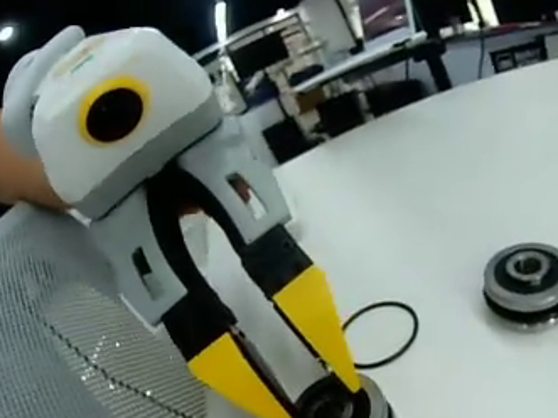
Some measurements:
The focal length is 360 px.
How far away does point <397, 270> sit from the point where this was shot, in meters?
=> 0.200 meters
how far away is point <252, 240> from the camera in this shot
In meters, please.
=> 0.138 meters
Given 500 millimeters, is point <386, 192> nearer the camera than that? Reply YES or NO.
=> YES
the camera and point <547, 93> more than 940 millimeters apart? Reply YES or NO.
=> NO
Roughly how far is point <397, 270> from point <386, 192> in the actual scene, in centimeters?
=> 11.7 centimeters
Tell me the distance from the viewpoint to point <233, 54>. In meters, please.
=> 2.946 meters
